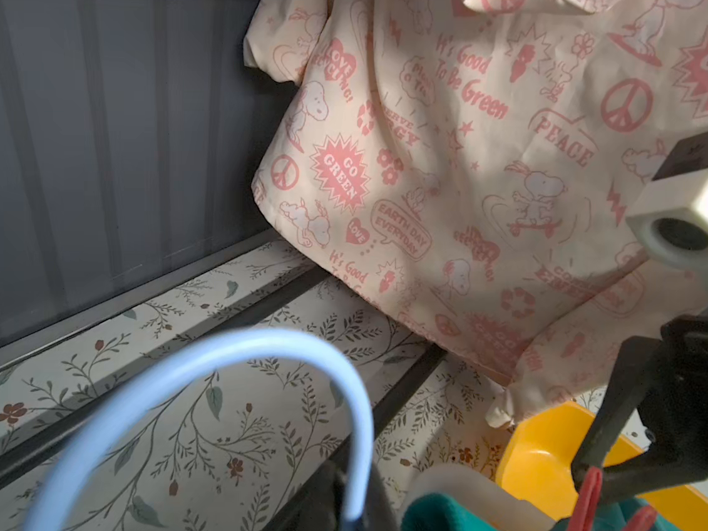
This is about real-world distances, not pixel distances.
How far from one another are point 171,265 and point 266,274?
11.5 cm

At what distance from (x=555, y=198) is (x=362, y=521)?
1.029ft

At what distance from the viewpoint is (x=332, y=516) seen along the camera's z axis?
79 mm

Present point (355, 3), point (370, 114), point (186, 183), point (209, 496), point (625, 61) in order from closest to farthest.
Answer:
1. point (625, 61)
2. point (209, 496)
3. point (355, 3)
4. point (370, 114)
5. point (186, 183)

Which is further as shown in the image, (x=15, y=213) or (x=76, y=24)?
(x=15, y=213)

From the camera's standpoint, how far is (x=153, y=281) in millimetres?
482

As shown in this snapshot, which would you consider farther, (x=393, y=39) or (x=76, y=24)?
(x=393, y=39)

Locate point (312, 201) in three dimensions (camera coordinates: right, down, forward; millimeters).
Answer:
(-41, -61, 419)

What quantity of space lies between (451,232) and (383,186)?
87 mm

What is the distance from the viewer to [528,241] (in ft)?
1.163

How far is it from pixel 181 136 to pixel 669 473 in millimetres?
441

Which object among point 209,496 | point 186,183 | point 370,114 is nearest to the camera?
point 209,496

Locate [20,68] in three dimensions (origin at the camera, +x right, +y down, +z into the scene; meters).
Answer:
(-0.234, -0.130, 0.284)

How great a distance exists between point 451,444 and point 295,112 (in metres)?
0.335

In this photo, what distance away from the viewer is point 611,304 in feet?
1.027

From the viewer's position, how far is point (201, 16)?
1.189 ft

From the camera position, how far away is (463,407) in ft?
1.493

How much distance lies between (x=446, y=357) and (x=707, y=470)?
293 mm

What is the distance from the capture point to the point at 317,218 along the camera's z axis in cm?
42.9

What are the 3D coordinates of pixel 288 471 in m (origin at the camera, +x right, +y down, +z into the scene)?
(-0.055, 0.161, 0.360)

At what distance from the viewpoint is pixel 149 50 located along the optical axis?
344 mm

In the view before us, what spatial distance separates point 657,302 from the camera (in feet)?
0.932
